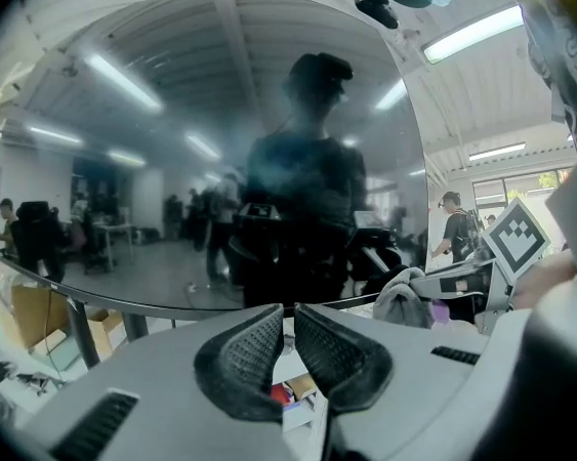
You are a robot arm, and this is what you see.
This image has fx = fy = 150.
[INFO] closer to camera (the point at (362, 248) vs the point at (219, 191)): the point at (219, 191)
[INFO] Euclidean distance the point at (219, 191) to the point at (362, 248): 191 mm
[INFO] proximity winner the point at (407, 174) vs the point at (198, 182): the point at (198, 182)
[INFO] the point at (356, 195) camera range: 188 mm
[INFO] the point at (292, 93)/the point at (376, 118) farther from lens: the point at (376, 118)
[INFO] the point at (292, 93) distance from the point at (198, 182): 161 mm
